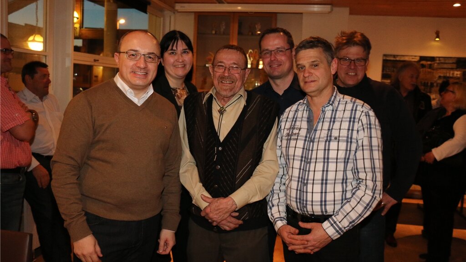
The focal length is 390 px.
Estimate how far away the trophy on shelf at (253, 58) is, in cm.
612.1
